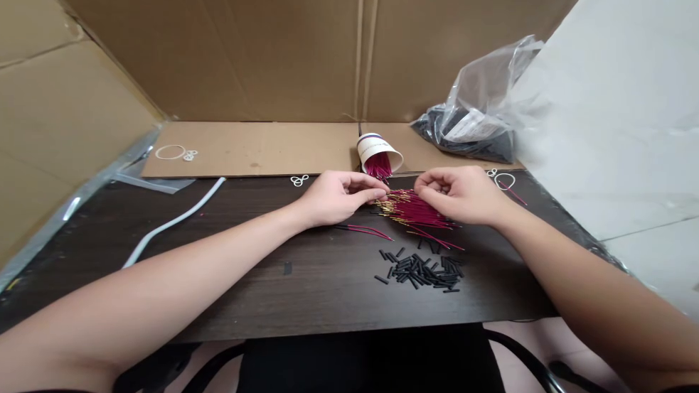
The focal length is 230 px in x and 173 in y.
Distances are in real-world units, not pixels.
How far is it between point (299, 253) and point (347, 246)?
67 millimetres

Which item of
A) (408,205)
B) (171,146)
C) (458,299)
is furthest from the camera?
(171,146)

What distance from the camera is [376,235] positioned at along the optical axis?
1.088 feet

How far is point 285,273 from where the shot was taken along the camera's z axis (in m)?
0.29

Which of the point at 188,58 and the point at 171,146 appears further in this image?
the point at 171,146

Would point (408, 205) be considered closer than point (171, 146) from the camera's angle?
Yes

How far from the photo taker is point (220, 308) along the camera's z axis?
267mm

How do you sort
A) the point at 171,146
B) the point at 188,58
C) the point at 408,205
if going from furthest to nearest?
the point at 171,146 → the point at 188,58 → the point at 408,205

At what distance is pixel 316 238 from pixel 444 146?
326 millimetres

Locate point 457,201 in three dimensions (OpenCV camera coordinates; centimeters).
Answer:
(13.0, 0.9, 26.1)

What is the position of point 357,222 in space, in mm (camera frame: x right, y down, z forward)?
(12, 52, 346)

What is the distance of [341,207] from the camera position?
0.29m

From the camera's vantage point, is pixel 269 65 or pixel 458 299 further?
pixel 269 65

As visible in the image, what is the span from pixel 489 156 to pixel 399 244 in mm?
308

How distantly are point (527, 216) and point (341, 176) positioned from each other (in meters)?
0.24

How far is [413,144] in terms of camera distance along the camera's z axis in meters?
0.48

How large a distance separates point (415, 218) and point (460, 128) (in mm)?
221

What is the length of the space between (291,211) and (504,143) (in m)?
0.42

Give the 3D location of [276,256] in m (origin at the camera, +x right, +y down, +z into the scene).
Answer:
(-0.099, 0.107, 0.310)

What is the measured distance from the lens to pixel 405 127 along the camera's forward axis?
1.689ft

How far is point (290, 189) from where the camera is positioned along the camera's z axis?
0.40 m

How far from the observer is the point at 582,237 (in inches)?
13.21

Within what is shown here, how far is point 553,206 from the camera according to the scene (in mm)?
384
